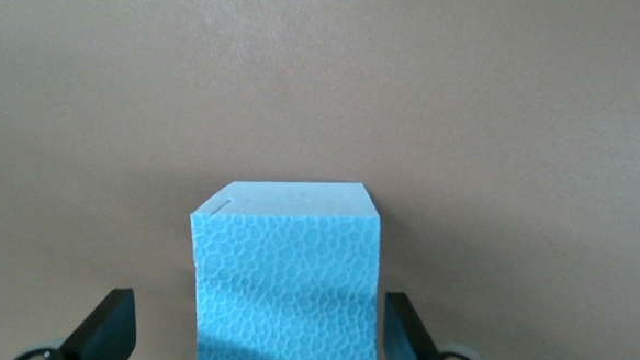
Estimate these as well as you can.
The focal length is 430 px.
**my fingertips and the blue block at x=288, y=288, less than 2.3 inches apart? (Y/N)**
Y

